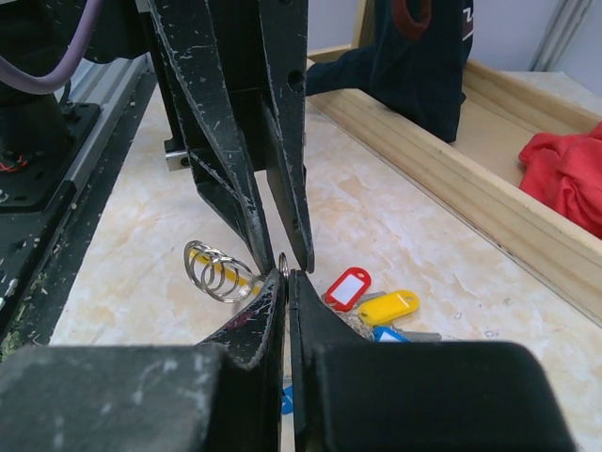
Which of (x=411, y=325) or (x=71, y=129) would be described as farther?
(x=71, y=129)

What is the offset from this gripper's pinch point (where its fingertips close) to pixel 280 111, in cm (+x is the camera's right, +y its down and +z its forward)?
(-0.5, -7.0, 0.6)

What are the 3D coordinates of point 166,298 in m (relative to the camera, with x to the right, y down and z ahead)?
(-0.101, 0.052, 0.276)

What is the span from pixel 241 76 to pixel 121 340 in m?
0.192

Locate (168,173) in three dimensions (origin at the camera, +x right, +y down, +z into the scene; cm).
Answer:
(-13.8, -5.8, 38.5)

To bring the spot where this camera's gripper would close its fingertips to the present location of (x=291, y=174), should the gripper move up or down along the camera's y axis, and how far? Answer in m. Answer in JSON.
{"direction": "up", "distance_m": 0.043}

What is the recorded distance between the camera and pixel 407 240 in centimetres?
33.3

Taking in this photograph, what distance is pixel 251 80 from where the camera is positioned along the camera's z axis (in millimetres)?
171

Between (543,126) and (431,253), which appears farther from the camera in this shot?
(543,126)

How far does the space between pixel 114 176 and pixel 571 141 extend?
0.483 metres

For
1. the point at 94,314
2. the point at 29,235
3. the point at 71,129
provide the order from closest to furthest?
the point at 94,314, the point at 29,235, the point at 71,129

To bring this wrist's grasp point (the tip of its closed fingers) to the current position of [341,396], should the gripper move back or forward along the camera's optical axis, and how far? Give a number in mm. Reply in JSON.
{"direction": "back", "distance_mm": 118}

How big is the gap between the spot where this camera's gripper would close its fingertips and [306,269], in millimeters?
14

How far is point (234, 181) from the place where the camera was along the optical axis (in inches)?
6.00

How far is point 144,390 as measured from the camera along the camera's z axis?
31 millimetres

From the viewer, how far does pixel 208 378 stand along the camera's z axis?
3.2 cm

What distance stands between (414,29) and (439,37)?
7.5 cm

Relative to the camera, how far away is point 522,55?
69.1 centimetres

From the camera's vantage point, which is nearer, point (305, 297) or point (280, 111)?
point (305, 297)

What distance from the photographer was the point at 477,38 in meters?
0.662

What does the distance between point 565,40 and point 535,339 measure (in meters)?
0.651

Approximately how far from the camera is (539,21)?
653 millimetres

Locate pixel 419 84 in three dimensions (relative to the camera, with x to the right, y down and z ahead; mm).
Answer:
(125, -152, 384)

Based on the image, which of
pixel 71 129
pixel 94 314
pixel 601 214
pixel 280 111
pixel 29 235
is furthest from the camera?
pixel 71 129

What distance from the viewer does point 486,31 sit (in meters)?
0.656

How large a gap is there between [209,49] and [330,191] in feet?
0.811

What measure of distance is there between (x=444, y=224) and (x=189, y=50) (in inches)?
11.23
